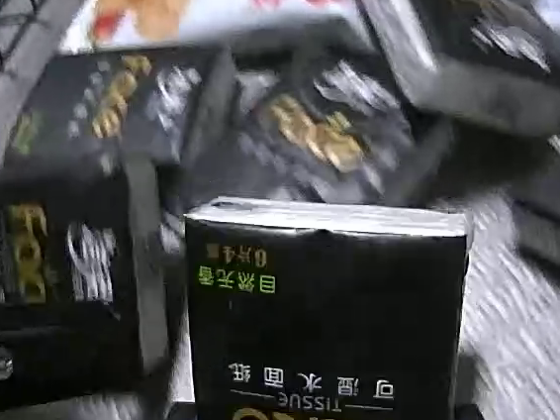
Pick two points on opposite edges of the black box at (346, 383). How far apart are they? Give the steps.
Real size ≈ 4.8 cm
Endpoints: (194, 373), (452, 390)
Size in the image = √((452 − 194)² + (390 − 373)²) = 259 px
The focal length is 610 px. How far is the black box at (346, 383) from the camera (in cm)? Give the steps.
Distance from the camera = focal length × real size / size in the image = 610 × 4.8 / 259 = 11.3 cm
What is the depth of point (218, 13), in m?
0.179
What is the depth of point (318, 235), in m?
0.103
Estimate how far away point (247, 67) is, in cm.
19.3
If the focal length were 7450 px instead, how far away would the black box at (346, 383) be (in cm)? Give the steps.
Distance from the camera = focal length × real size / size in the image = 7450 × 4.8 / 259 = 138.1 cm
